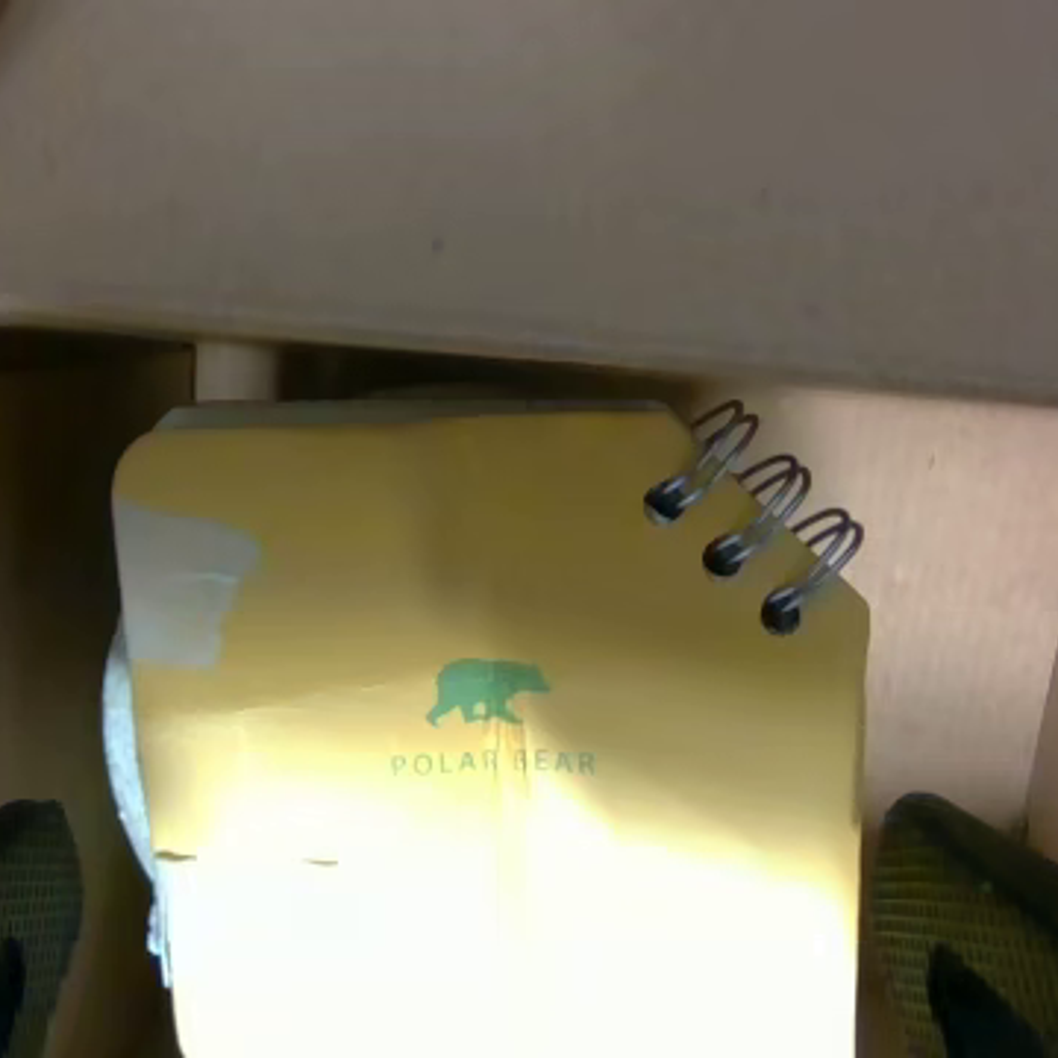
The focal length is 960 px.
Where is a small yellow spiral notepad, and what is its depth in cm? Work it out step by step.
Location: (501, 759)
Opposite edges: (138, 737), (858, 729)
Size in the image = sqrt((858 - 138)^2 + (737 - 729)^2) = 720 px
Real size: about 7.6 cm
Depth = focal length * real size / size in the image = 960 * 7.6 / 720 = 10.1 cm
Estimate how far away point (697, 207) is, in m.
0.101
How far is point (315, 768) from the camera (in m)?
0.102
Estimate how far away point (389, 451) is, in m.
0.100
